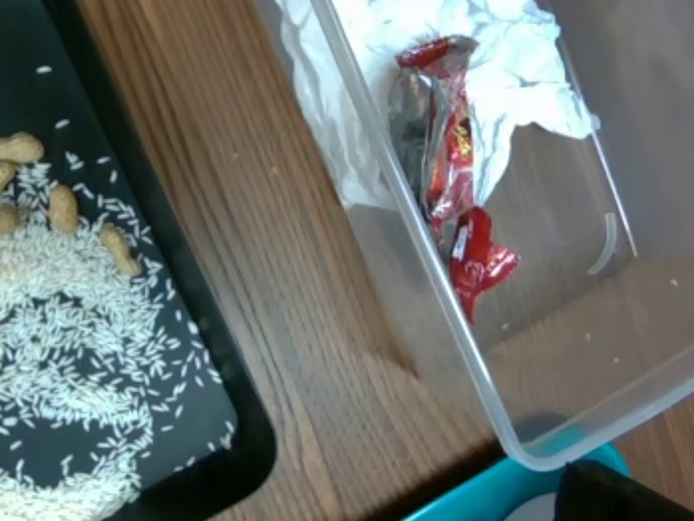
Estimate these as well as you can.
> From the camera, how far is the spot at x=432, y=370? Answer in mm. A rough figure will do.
372
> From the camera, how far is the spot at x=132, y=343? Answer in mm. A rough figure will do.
310
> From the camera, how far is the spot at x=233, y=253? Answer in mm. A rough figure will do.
331
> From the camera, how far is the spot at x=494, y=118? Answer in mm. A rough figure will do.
354
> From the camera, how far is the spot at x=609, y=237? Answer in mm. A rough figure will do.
417
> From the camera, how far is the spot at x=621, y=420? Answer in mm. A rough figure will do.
297
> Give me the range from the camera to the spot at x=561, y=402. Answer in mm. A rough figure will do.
412
